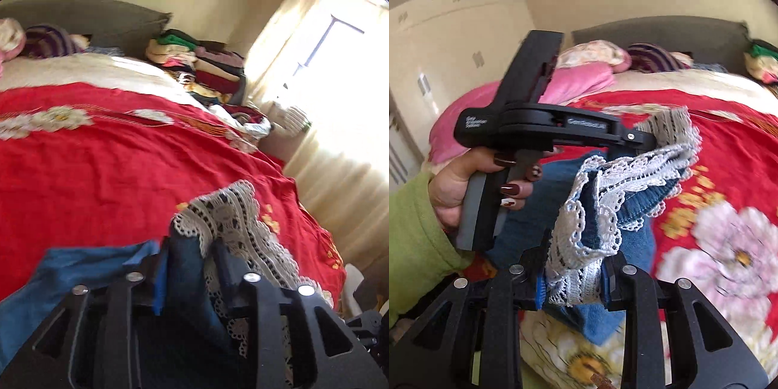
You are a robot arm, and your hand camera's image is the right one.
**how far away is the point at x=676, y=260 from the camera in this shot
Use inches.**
6.3in

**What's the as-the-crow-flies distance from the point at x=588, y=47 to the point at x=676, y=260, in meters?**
1.409m

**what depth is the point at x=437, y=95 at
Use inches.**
55.5in

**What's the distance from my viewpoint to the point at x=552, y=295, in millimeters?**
86mm

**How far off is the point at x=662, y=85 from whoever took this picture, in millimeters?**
761mm

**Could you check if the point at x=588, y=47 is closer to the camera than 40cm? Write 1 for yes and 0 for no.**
0

